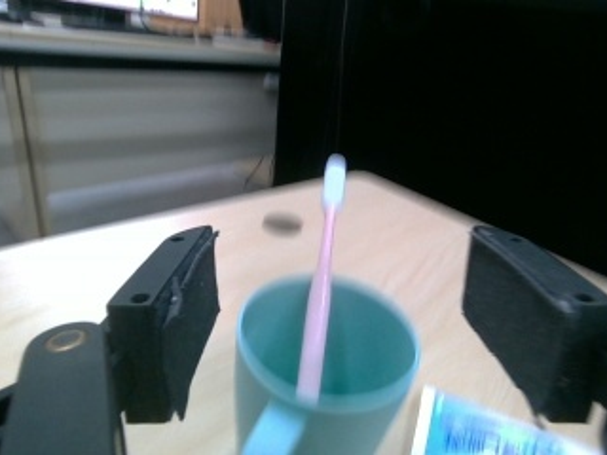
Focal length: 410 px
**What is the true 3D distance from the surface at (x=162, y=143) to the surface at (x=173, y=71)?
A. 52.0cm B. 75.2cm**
A. 52.0cm

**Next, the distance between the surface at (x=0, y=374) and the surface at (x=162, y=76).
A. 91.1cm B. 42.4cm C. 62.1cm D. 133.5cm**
D. 133.5cm

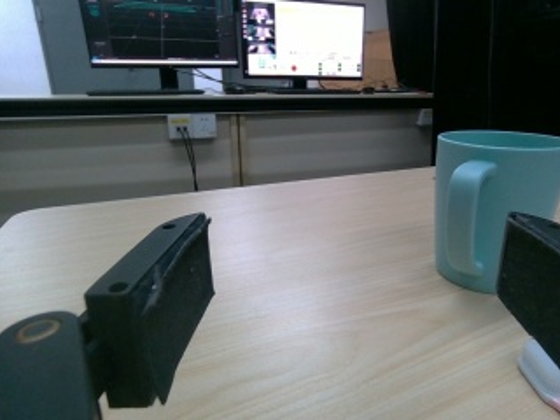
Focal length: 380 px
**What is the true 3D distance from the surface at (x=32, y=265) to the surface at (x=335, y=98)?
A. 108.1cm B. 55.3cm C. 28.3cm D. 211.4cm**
A. 108.1cm

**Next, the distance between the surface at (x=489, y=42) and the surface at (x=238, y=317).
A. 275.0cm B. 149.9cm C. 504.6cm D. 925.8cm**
B. 149.9cm

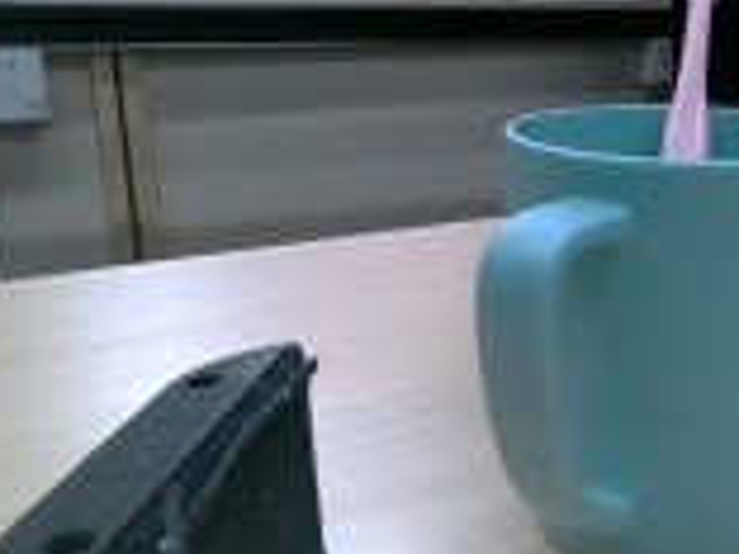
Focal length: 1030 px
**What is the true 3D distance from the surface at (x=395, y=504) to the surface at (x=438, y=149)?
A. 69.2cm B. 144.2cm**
B. 144.2cm

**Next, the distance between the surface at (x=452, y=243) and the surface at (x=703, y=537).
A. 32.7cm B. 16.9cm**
A. 32.7cm

